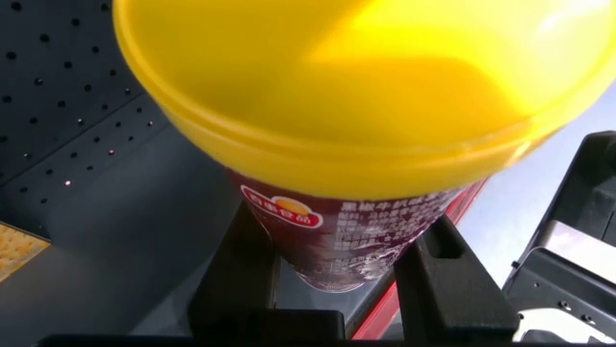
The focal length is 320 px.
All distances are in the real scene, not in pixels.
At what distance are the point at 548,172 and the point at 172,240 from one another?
0.562 metres

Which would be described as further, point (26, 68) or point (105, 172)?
point (105, 172)

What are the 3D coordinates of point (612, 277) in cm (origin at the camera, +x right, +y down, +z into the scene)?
(37.4, 12.2, 38.2)

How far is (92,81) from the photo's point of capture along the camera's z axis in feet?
0.910

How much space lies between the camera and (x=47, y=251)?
11.42 inches

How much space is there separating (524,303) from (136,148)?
508mm

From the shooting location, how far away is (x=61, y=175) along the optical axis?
0.300m

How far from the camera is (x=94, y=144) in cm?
31.0

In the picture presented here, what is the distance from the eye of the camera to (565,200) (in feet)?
1.467

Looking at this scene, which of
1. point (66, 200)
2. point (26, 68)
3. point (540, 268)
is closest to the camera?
point (26, 68)

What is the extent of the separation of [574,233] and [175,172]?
0.510m

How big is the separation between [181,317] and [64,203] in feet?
0.555

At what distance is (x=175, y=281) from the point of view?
283mm

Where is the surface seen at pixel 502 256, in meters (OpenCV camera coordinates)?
(0.274, 0.111, 0.437)

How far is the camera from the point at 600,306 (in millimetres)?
383

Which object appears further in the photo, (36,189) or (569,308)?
(569,308)

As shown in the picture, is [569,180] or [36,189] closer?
[36,189]

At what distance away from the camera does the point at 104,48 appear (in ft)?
0.882

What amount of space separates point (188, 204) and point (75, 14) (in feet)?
0.596

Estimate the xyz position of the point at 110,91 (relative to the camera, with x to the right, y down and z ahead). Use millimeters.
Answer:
(-185, -81, 293)

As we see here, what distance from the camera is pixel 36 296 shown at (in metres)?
0.270

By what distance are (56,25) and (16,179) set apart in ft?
0.456

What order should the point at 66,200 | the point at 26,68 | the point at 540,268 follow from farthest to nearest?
the point at 540,268, the point at 66,200, the point at 26,68
